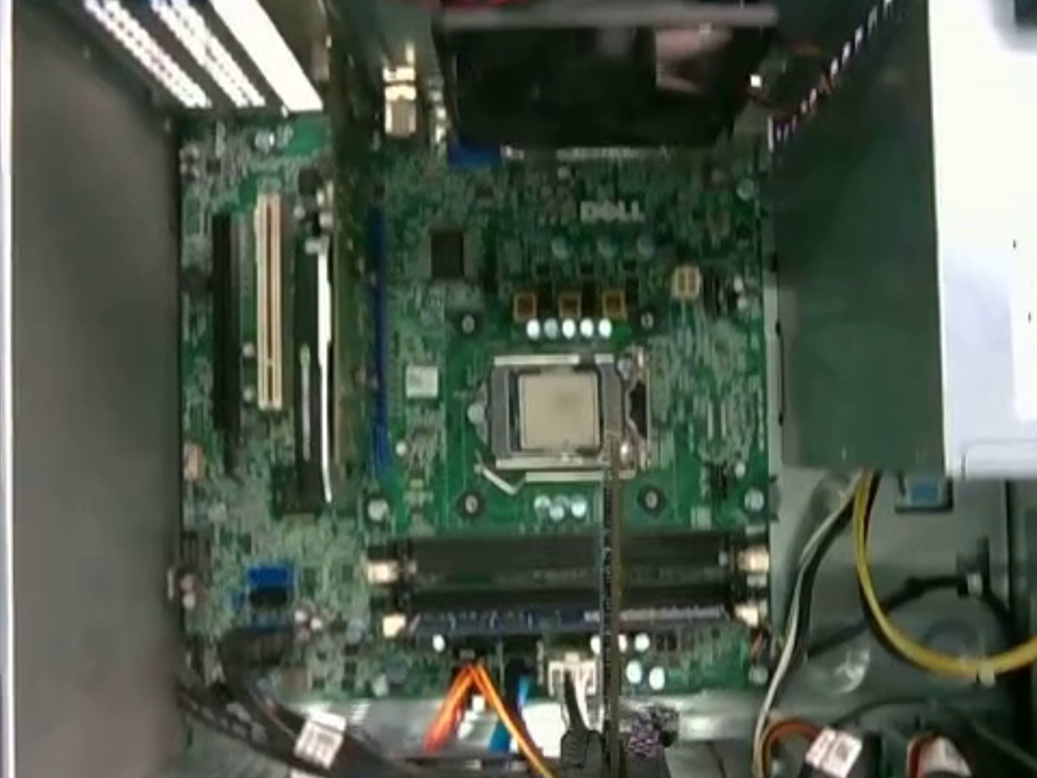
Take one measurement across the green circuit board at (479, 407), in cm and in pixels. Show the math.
Real size ~ 24.4 cm
Endpoints: (182, 407), (765, 407)
Size in pixels = 765 - 182 = 583 px
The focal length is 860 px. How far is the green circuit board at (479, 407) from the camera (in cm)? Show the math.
Depth = focal length * real size / size in pixels = 860 * 24.4 / 583 = 36.0 cm
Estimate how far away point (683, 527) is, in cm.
36.0
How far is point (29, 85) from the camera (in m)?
0.259
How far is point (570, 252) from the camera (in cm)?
36.2
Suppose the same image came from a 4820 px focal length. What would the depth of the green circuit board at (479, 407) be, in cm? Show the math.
Depth = focal length * real size / size in pixels = 4820 * 24.4 / 583 = 201.7 cm
